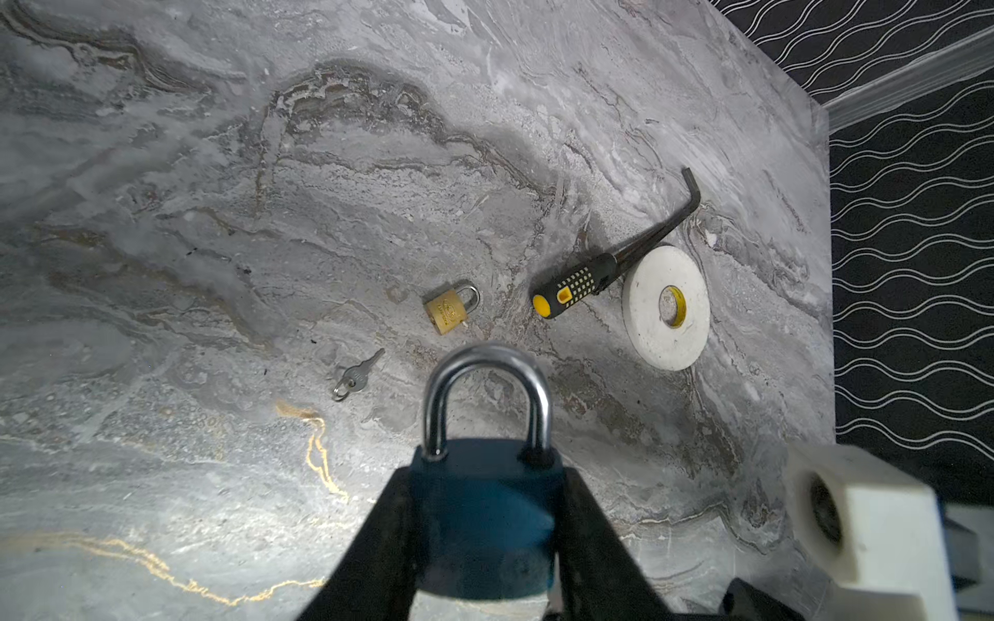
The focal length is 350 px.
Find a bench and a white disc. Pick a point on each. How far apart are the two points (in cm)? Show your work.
Bench: pixel (215, 215), depth ≈ 20.6 cm
White disc: pixel (666, 308), depth ≈ 36.0 cm
Offset across the image ≈ 35.0 cm
Depth offset = 36.0 − 20.6 = 15.4 cm
Straight-line distance = √(offset across the image² + depth offset²) = √(35.0² + 15.4²) = 38.2 cm
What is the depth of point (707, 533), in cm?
35.9
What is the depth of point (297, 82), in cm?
23.3
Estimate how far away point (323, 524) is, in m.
0.214
